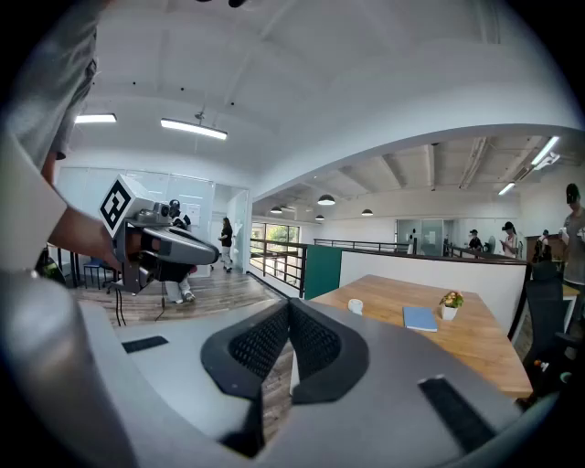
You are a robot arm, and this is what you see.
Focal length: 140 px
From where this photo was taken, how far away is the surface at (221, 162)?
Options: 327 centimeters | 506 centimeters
327 centimeters
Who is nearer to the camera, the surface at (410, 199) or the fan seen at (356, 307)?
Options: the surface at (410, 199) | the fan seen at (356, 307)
the fan seen at (356, 307)
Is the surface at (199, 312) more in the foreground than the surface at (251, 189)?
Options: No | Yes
Yes
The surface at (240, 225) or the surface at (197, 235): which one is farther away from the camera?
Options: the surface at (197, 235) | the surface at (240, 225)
the surface at (240, 225)
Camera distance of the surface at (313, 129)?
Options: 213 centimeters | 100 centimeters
213 centimeters
